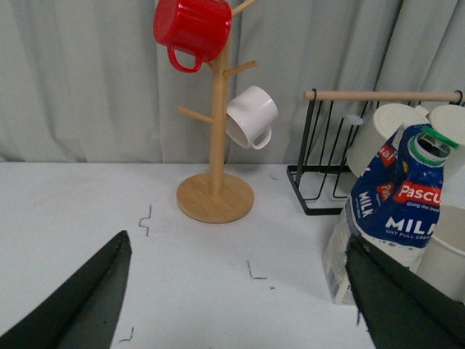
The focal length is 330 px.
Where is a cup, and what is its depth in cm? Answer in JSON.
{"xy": [252, 112], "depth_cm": 46.9}
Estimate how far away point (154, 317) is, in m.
0.360
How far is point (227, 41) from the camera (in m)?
0.408
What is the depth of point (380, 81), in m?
0.547
